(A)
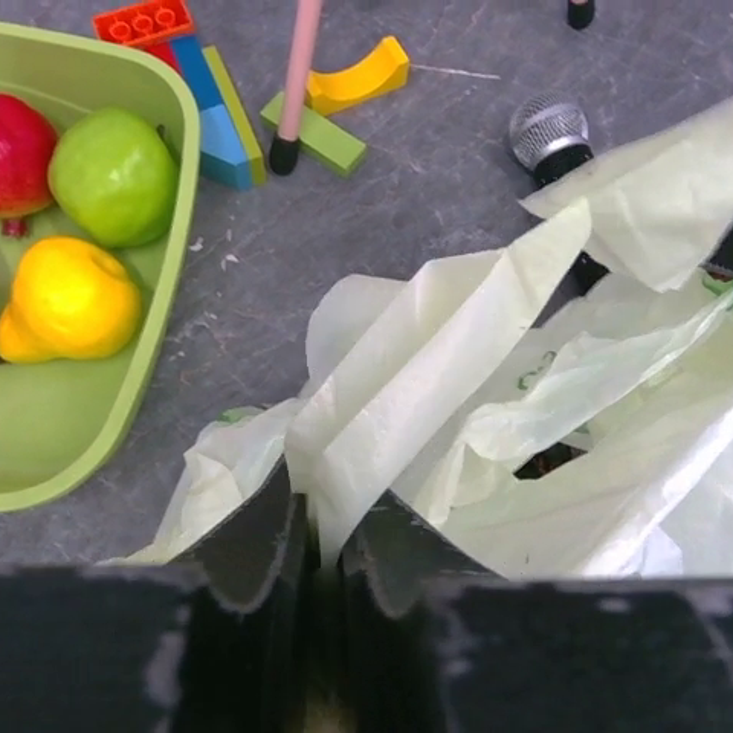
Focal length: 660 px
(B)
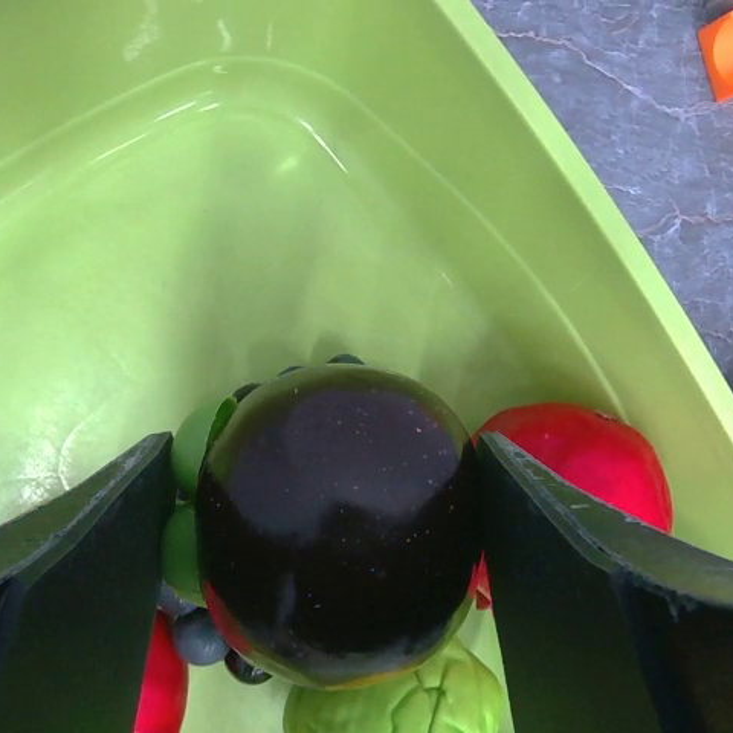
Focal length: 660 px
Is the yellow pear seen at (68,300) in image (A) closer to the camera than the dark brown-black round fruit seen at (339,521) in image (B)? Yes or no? no
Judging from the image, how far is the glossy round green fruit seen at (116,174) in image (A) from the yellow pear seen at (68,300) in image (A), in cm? 7.7 cm
